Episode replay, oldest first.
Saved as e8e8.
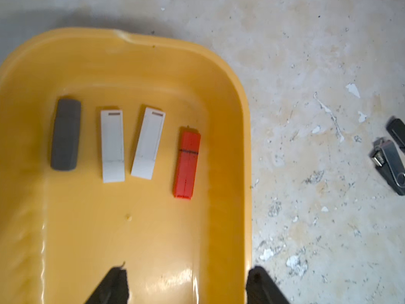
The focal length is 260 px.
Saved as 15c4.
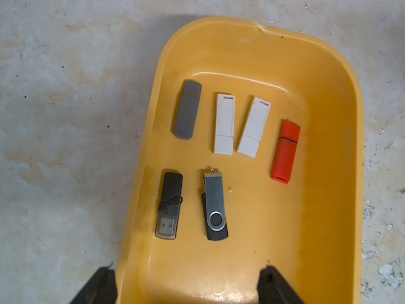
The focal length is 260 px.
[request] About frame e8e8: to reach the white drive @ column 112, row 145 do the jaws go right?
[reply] Nope.
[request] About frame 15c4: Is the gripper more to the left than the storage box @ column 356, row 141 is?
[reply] Yep.
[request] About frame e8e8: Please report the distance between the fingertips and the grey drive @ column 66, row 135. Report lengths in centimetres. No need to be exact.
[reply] 16
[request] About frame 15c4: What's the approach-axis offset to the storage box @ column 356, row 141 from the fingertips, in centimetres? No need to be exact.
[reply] 11
